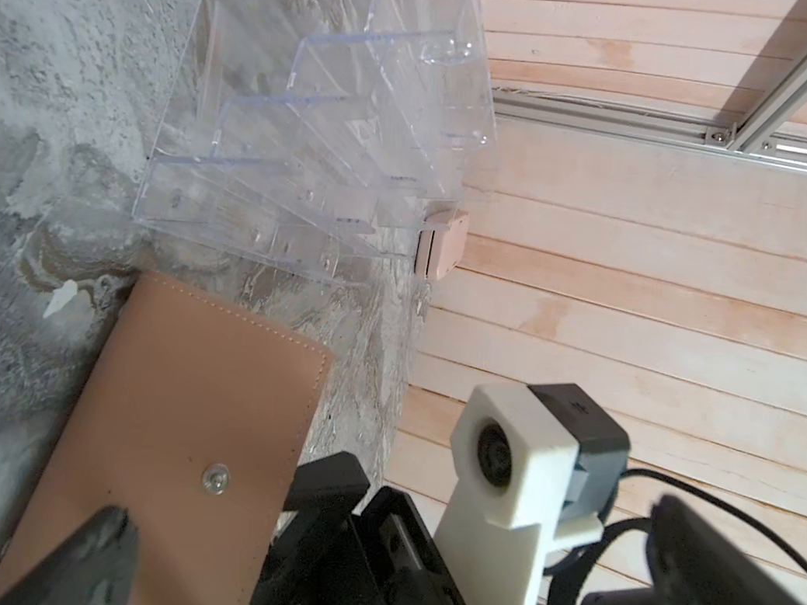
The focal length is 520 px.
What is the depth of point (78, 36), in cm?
14.9
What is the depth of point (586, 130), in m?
0.817
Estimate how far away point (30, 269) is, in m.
0.151
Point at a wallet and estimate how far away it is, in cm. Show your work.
Location: (203, 384)
Edges: (62, 433), (272, 531)
Span in the image = √((272 − 62)² + (531 − 433)²) = 232 px
Real span ≈ 7.2 cm
Depth = focal length × real span ÷ span in the image = 520 × 7.2 ÷ 232 = 16.1 cm
